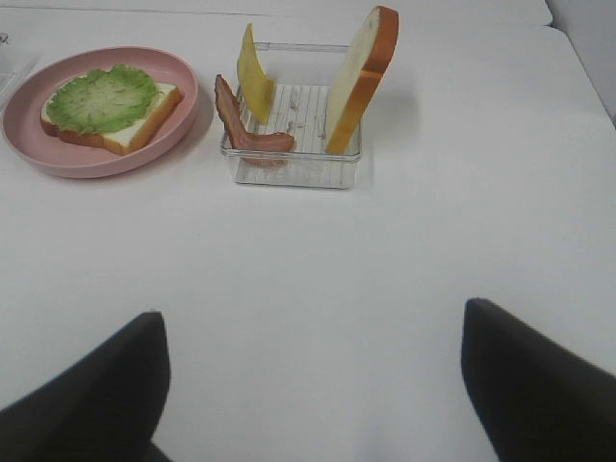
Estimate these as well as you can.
the bread slice at (x=371, y=50) L/R of the jaws - Right
sensor-to-bread slice at (x=371, y=50) distance - 42.3 centimetres
vertical TCP jog to the bread slice at (x=371, y=50) in wrist frame - Up by 5.4 centimetres
